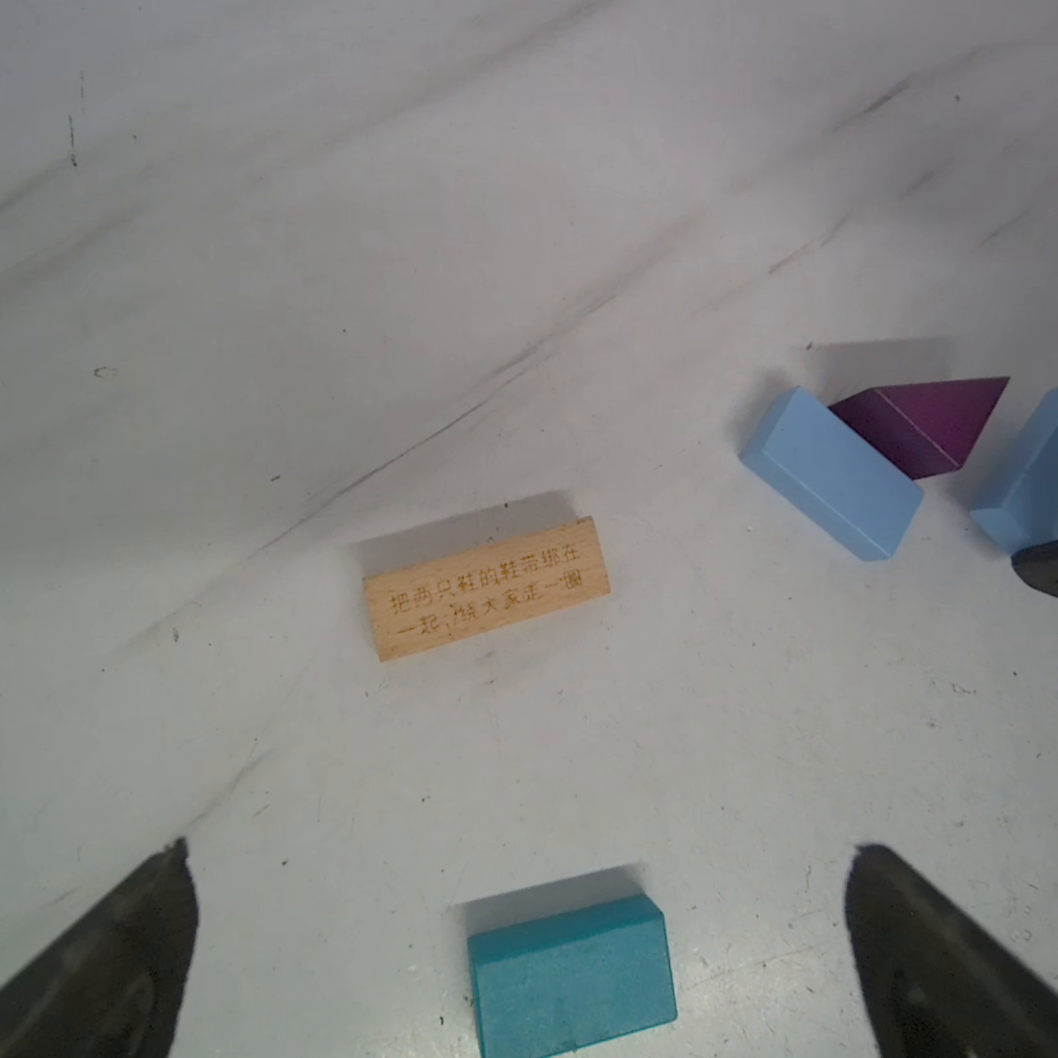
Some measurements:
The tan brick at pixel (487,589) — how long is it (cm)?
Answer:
7.4 cm
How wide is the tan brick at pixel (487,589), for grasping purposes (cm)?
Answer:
2.4 cm
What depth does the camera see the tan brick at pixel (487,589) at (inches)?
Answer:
7.9 in
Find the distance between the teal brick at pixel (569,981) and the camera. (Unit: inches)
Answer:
7.6 in
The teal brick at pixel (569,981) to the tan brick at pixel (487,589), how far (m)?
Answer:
0.110 m
